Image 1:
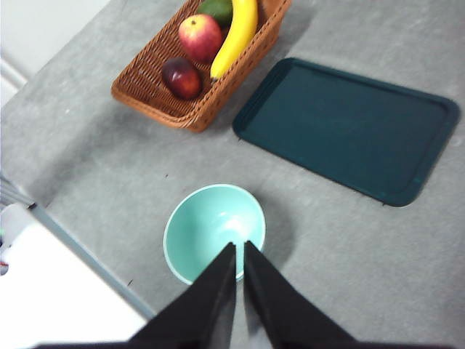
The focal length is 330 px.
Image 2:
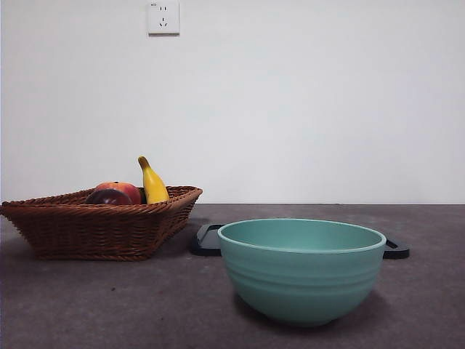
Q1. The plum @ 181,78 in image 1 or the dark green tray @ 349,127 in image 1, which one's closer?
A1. The dark green tray.

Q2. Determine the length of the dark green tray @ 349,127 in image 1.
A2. 26.5 centimeters.

